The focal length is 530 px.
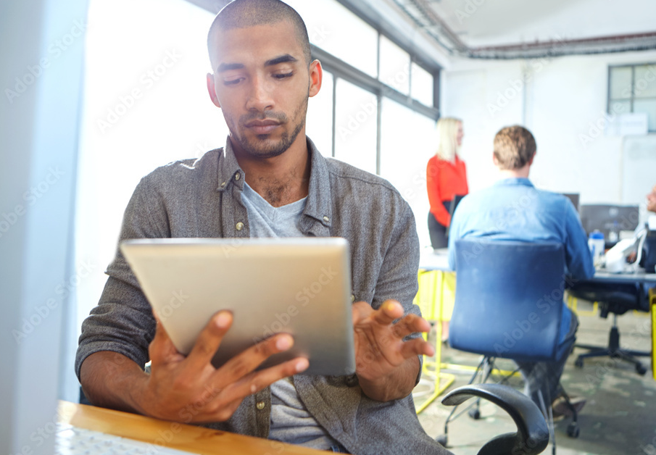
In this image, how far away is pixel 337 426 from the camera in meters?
0.99

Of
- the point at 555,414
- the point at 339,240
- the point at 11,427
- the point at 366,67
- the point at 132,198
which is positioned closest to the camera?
the point at 11,427

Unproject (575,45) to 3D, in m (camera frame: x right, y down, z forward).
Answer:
(3.17, -2.33, 6.69)

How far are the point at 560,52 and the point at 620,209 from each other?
3.07 m

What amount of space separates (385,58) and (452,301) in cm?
370

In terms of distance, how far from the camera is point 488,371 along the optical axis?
2746 mm

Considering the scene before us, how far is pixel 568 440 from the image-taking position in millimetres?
2532

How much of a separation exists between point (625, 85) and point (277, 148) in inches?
288

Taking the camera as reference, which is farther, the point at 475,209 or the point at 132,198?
the point at 475,209

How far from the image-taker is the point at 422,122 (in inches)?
285

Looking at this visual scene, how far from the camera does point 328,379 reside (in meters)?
1.02

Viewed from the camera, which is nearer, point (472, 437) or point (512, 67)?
point (472, 437)

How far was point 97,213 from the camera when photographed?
223cm

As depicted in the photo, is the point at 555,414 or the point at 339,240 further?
the point at 555,414

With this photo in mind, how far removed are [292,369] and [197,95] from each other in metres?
2.54

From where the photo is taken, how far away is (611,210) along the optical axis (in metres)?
4.62

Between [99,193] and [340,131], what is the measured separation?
2879 mm

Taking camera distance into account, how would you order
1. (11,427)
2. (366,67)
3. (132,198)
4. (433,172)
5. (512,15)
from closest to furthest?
(11,427) → (132,198) → (433,172) → (366,67) → (512,15)

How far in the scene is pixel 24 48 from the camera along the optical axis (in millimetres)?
294

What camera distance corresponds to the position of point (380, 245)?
3.66 ft

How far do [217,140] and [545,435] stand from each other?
258 cm

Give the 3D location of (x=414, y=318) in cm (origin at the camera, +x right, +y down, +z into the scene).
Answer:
(12, 12, 72)

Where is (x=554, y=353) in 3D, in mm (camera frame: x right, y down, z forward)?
(943, 524, 2195)
